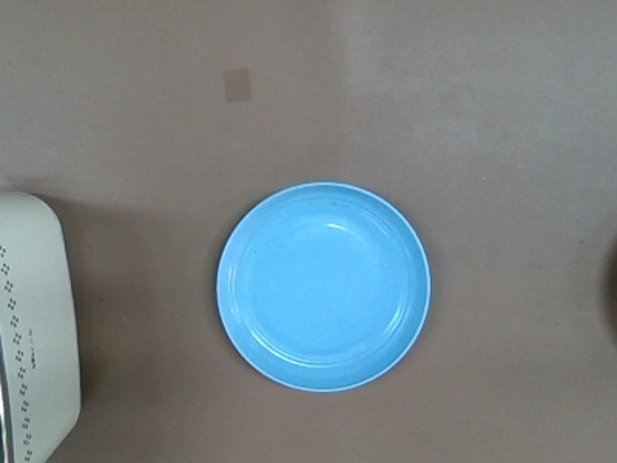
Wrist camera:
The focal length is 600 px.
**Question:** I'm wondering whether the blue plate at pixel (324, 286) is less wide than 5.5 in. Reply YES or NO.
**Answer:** NO

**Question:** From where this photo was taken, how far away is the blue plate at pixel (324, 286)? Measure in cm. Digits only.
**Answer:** 57.1

